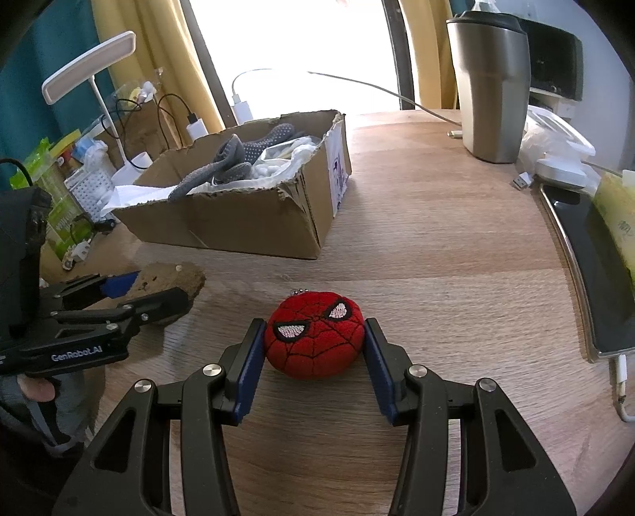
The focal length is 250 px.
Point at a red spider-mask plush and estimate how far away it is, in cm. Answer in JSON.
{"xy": [316, 341], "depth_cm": 10.1}
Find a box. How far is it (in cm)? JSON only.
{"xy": [238, 222], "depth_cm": 15.7}
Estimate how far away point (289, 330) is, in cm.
10.6
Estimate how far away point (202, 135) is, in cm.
32.3
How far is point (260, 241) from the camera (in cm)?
17.1
